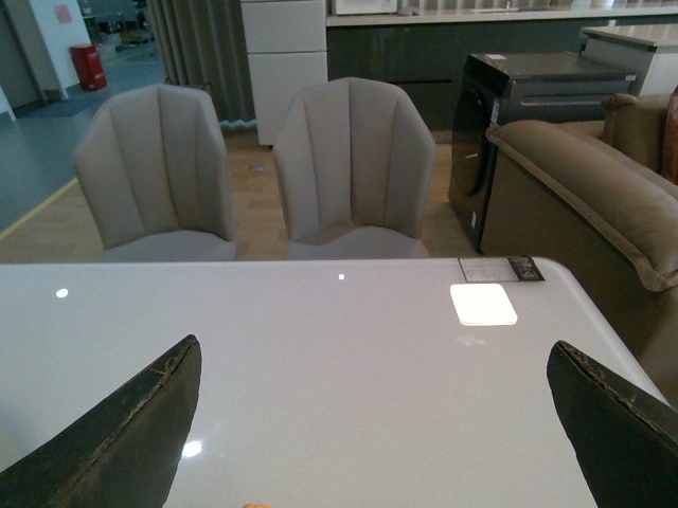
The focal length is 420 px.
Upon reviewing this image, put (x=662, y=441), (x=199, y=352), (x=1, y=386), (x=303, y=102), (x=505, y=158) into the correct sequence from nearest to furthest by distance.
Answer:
(x=662, y=441) < (x=199, y=352) < (x=1, y=386) < (x=303, y=102) < (x=505, y=158)

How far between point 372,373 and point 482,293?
0.256m

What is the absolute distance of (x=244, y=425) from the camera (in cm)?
49.6

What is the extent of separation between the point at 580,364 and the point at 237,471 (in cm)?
44.3

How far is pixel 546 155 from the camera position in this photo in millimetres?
1373

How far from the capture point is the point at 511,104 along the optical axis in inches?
67.60

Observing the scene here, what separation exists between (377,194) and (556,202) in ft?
1.873

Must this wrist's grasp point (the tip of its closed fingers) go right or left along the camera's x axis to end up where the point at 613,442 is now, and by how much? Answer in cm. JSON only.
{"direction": "right", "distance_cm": 4.4}

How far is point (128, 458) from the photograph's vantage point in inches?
2.81

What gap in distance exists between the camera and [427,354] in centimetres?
59.2

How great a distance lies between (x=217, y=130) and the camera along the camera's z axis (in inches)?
47.71

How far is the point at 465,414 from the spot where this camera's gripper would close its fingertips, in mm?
462

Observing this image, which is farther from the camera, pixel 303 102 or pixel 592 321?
pixel 303 102

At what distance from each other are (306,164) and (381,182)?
0.234 m

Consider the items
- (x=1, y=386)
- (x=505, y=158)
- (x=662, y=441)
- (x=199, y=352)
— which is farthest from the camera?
(x=505, y=158)

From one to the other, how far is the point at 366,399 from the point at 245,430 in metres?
0.150

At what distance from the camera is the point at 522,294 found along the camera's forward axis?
2.289ft

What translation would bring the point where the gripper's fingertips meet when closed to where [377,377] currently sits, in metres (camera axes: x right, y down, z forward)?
(0.043, 0.134, 0.458)

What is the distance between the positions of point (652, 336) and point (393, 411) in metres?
0.810

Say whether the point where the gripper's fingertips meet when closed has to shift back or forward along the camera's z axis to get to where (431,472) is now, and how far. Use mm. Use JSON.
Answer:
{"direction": "forward", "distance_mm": 346}

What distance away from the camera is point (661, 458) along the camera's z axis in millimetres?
69

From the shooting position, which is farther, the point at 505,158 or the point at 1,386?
the point at 505,158

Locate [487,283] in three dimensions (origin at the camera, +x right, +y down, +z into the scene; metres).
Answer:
(0.256, 0.041, 0.726)

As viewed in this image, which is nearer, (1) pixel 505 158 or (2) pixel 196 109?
(2) pixel 196 109

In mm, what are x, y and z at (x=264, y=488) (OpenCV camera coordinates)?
(-77, 237, 433)

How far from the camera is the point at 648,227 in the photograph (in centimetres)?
96.3

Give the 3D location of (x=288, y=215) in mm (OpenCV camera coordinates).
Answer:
(-154, -133, 1284)
